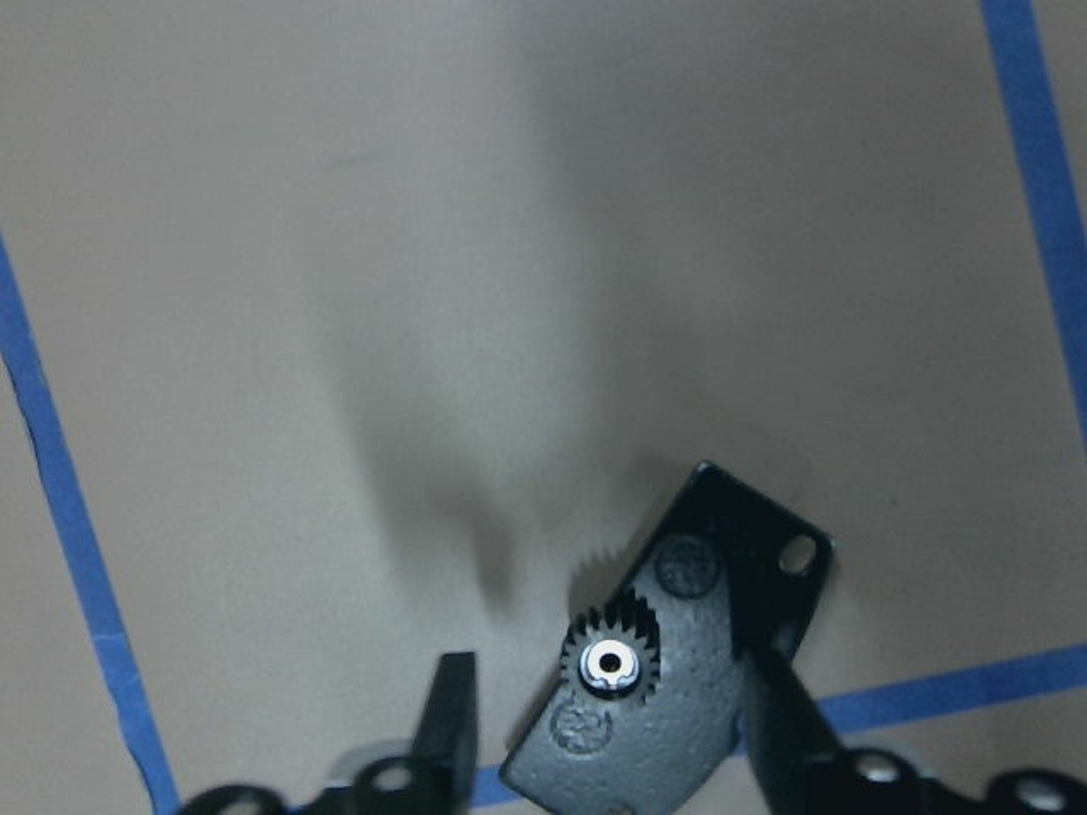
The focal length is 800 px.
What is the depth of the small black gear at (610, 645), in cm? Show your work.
Real span ≈ 2.4 cm
Endpoints: (610, 601), (610, 703)
Apparent span = 703 - 601 = 102 px
Distance = focal length · real span / apparent span = 800 · 2.4 / 102 = 18.8 cm
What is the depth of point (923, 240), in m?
0.173
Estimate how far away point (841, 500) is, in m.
0.184
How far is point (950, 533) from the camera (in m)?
0.182
